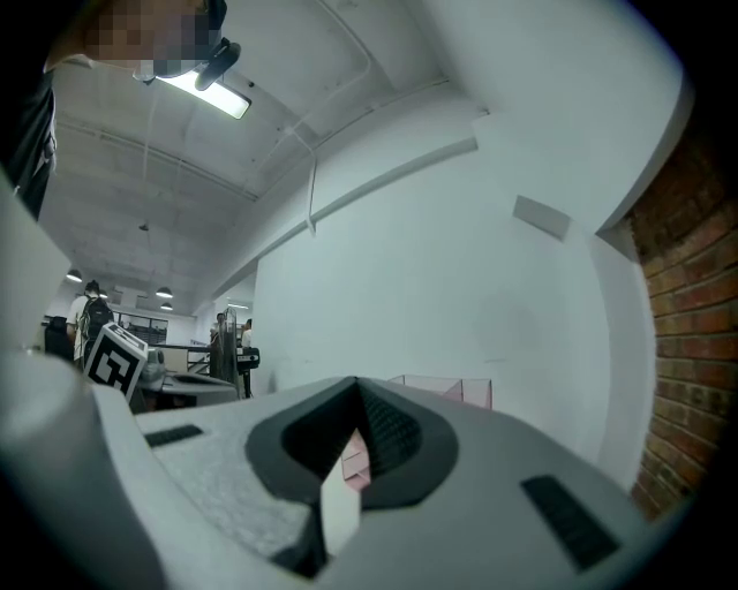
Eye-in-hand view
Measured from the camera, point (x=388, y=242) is 0.888 metres away.
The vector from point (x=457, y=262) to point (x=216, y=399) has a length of 0.822 metres.
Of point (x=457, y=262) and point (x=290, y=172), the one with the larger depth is point (x=290, y=172).
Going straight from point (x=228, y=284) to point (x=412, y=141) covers 3.226 metres.
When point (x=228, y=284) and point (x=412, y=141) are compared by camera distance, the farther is point (x=228, y=284).
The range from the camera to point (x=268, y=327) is 1.416 metres.
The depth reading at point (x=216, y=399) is 0.166 metres.
